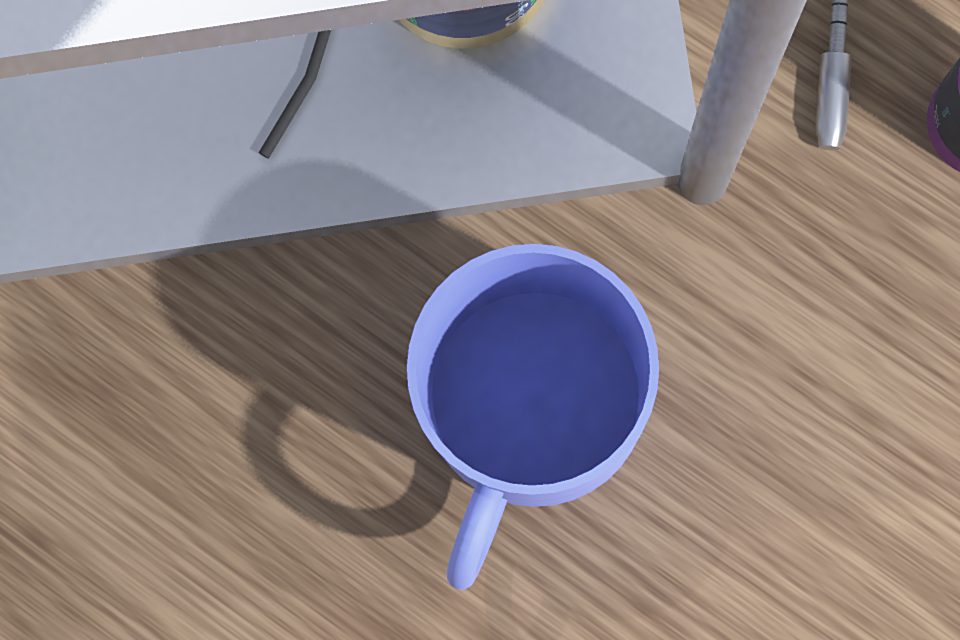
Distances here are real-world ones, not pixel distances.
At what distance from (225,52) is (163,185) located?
2.28 inches

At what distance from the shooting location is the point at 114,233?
754mm

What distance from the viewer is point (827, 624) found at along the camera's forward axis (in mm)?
740

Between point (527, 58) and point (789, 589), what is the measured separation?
0.23 meters

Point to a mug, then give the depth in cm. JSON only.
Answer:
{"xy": [529, 383], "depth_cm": 75.3}

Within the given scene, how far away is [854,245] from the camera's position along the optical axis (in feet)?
2.49

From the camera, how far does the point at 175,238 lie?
753 mm

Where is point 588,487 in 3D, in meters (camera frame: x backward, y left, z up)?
(-0.703, -0.039, -0.061)

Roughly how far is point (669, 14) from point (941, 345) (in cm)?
16.6

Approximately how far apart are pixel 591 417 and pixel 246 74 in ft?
0.62

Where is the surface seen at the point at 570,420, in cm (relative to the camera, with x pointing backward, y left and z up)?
(-75.1, -3.5, -3.9)

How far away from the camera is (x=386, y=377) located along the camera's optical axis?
2.493 ft

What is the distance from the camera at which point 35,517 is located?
0.76 m

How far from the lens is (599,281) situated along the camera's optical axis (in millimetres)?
682

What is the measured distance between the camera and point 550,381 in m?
0.75
